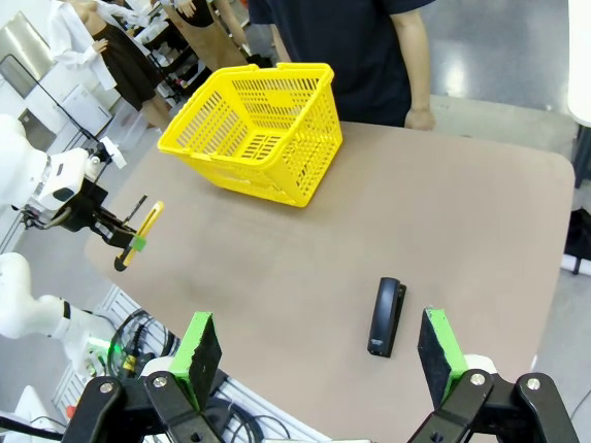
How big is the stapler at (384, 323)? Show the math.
Real size ≈ 11.8 cm
Edge pixels: (377, 356), (394, 278)
Size in pixels = √((394 − 377)² + (356 − 278)²) = 80 px
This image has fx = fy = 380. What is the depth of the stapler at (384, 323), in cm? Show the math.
Depth = focal length × real size ÷ size in pixels = 380 × 11.8 ÷ 80 = 56.0 cm
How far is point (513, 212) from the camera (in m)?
0.574
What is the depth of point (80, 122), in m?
3.627
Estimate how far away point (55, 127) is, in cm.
359.5
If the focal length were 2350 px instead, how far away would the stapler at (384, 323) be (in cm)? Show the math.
Depth = focal length × real size ÷ size in pixels = 2350 × 11.8 ÷ 80 = 346.6 cm
